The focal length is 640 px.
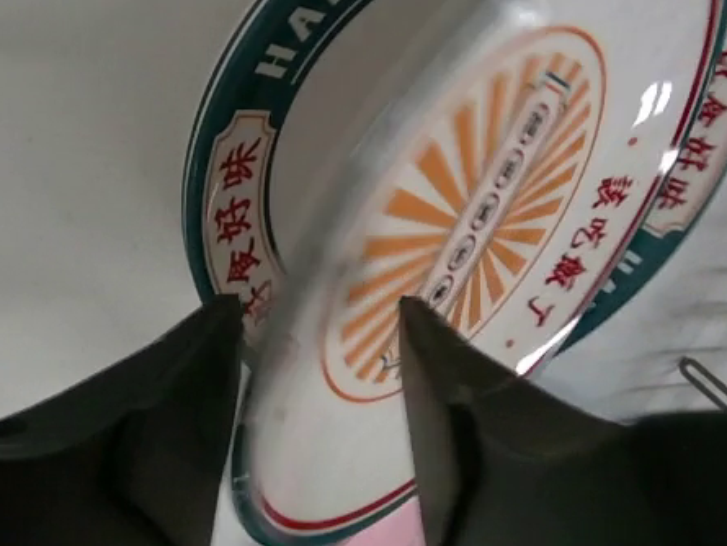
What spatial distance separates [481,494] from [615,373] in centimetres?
34.2

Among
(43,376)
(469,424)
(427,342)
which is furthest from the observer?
(43,376)

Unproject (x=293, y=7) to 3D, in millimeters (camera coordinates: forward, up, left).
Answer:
(150, 64, 17)

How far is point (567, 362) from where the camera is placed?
33.9 cm

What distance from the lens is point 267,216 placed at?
19.4 cm

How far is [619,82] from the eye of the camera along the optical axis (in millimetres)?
186

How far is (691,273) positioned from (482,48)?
23.5cm

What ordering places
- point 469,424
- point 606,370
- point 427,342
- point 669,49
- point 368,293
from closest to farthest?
point 469,424, point 427,342, point 368,293, point 669,49, point 606,370

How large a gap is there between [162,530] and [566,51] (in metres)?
0.146

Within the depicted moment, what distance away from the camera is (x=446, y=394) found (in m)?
0.088

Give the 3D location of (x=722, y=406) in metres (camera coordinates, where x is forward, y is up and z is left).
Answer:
(0.419, -0.085, -0.230)

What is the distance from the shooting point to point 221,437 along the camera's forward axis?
117 millimetres

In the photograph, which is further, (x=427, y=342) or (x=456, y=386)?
(x=427, y=342)

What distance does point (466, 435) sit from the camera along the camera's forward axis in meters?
0.073

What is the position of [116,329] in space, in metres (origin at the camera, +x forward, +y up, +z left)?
(0.220, -0.019, 0.085)

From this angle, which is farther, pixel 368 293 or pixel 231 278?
pixel 231 278

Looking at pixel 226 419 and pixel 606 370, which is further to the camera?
pixel 606 370

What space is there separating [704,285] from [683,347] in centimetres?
5.0

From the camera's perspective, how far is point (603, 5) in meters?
0.164

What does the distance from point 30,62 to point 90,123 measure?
0.071 ft

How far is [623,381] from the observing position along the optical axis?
37.4 centimetres

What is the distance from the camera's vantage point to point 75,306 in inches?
8.18

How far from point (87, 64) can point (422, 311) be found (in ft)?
0.358
